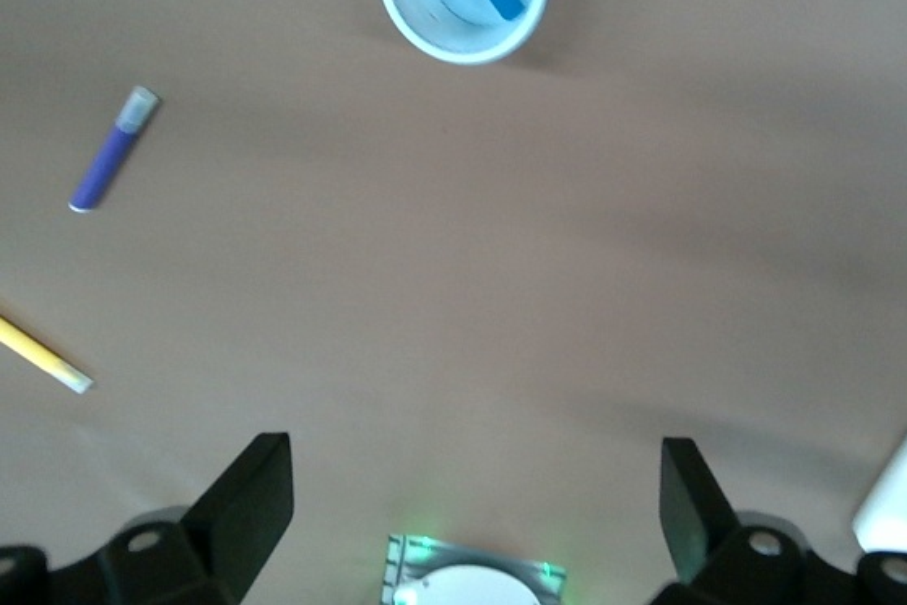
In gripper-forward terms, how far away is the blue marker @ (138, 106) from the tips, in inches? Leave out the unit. 12.9
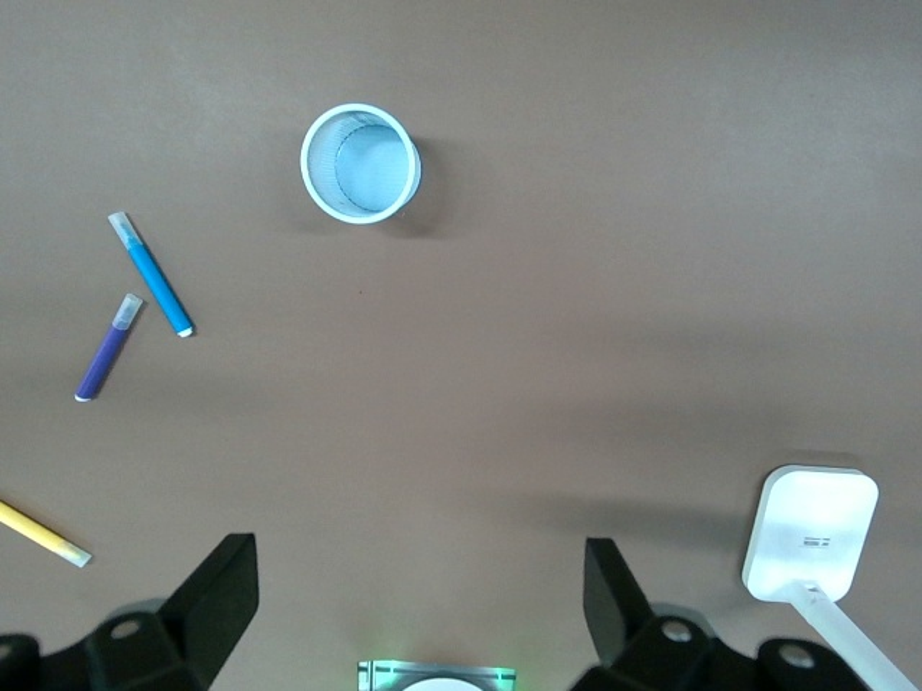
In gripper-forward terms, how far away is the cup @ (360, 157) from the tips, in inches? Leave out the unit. 14.9
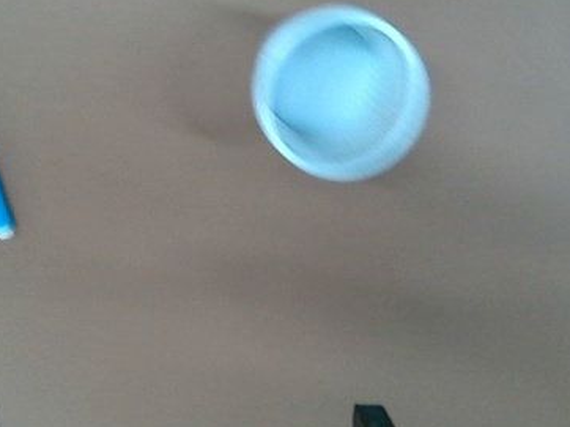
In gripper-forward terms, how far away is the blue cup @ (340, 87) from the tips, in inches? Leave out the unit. 10.4
